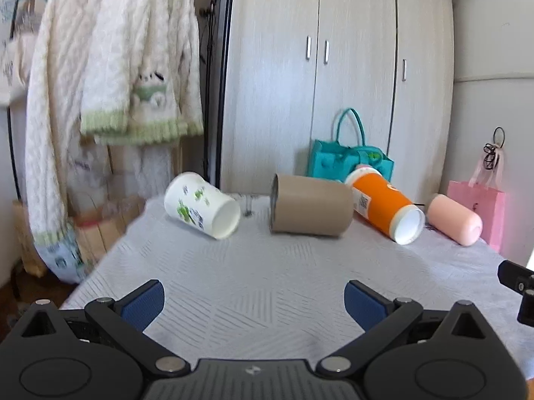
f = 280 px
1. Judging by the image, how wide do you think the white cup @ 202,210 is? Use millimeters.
56
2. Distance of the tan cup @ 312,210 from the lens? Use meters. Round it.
0.34
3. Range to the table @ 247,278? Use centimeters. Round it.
27
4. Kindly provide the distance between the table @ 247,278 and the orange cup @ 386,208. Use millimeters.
233
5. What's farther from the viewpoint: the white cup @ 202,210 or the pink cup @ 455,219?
pink cup
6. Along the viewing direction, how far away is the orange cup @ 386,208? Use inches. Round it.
15
